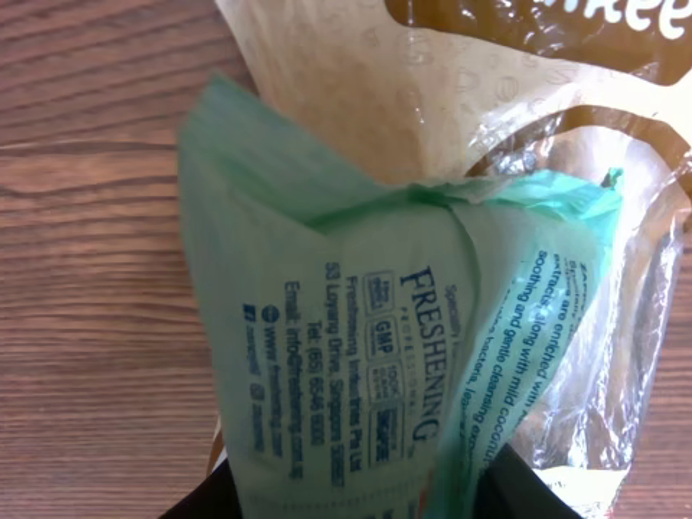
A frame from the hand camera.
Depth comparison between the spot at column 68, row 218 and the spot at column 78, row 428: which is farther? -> the spot at column 78, row 428
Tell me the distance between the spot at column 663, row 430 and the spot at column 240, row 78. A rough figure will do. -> approx. 181 millimeters
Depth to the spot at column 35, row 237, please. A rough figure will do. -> approx. 158 millimeters
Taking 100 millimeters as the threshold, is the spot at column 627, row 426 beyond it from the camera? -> yes
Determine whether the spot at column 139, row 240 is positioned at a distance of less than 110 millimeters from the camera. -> no
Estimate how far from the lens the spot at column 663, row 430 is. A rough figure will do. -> approx. 157 millimeters
